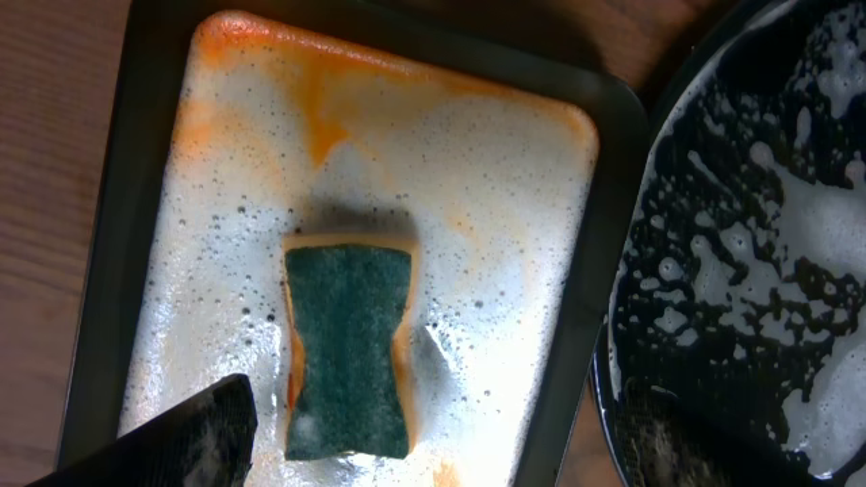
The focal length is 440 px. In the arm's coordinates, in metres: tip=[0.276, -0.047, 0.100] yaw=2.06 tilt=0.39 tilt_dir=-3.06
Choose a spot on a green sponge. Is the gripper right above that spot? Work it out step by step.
Green sponge: pixel (348, 344)
Going straight down, the gripper lands at: (402, 311)
Offset right in the picture ≈ -0.021 m
Offset up in the picture ≈ -0.012 m
Picture right, in the arm's axes = (cos(yaw), sin(yaw)) = (cos(2.06), sin(2.06)) = (-0.470, 0.883)
Picture up, in the arm's axes = (-sin(yaw), cos(yaw)) = (-0.883, -0.470)
Move = offset right * picture right + offset up * picture up = -0.021 * (-0.470, 0.883) + (-0.012) * (-0.883, -0.470) = (0.020, -0.013) m
New position = tip + move = (0.276, -0.047) + (0.020, -0.013) = (0.296, -0.060) m
Length of the move = sqrt(0.020^2 + (-0.013)^2) = 0.024 m
Lined up (within 0.02 m)? 0.024 >= 0.02, so no
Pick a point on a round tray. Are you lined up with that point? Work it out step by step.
Round tray: pixel (759, 244)
Going straight down, the gripper lands at: (402, 311)
Offset right in the picture ≈ 0.184 m
Offset up in the picture ≈ 0.023 m
Picture right, in the arm's axes = (cos(yaw), sin(yaw)) = (cos(2.06), sin(2.06)) = (-0.470, 0.883)
Picture up, in the arm's axes = (-sin(yaw), cos(yaw)) = (-0.883, -0.470)
Move = offset right * picture right + offset up * picture up = 0.184 * (-0.470, 0.883) + 0.023 * (-0.883, -0.470) = (-0.107, 0.152) m
New position = tip + move = (0.276, -0.047) + (-0.107, 0.152) = (0.169, 0.105) m
Length of the move = sqrt((-0.107)^2 + 0.152^2) = 0.186 m
Lined up (within 0.02 m)? 0.186 >= 0.02, so no
